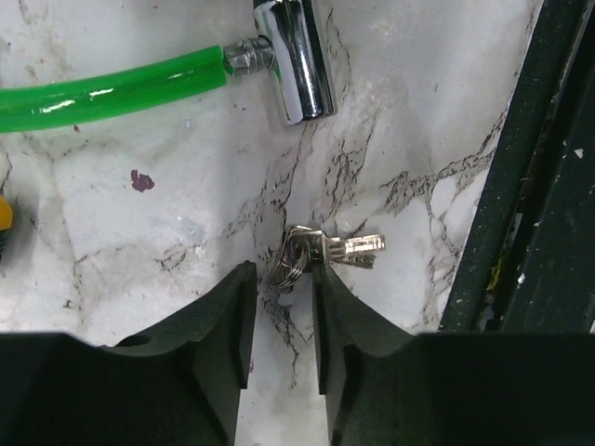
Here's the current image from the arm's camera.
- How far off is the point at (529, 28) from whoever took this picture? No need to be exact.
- 14 centimeters, roughly.
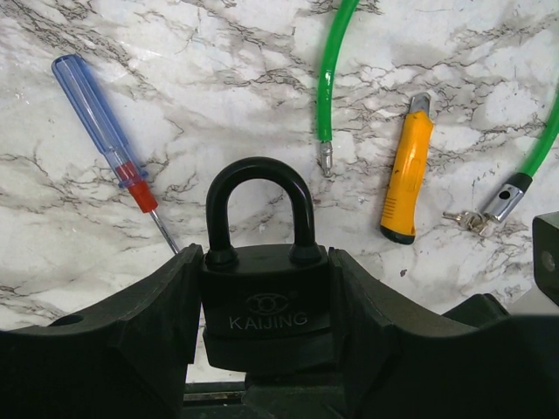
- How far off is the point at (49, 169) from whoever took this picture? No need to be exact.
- 26 centimeters, roughly.
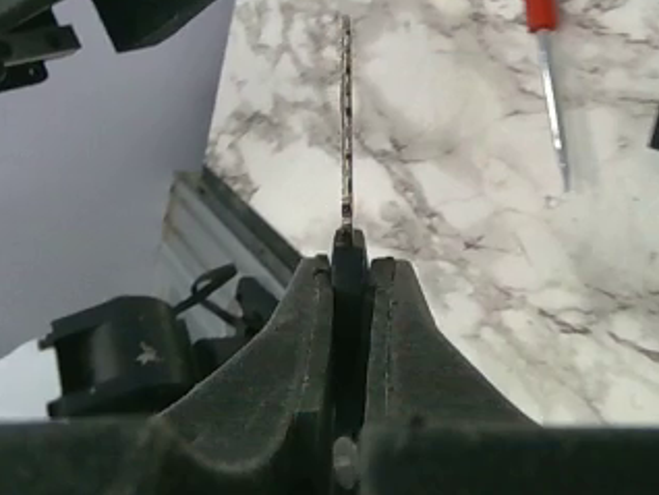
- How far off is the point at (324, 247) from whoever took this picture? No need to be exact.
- 53 centimeters, roughly.
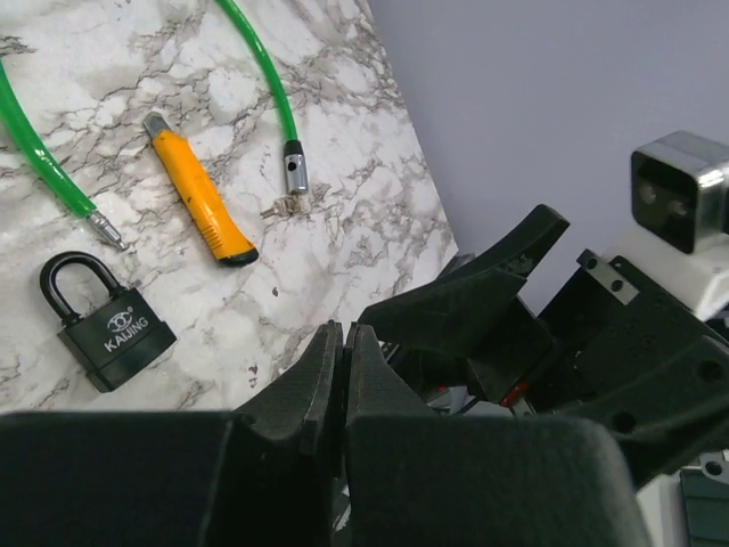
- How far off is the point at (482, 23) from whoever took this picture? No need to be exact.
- 68 centimeters, roughly.
